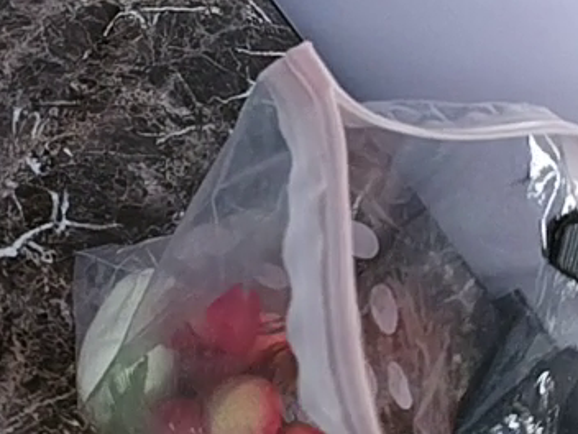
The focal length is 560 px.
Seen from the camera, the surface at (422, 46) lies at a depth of 0.657 m.
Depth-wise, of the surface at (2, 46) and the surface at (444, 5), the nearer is the surface at (2, 46).
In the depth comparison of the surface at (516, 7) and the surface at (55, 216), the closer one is the surface at (55, 216).
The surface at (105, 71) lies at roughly 0.459 m from the camera.
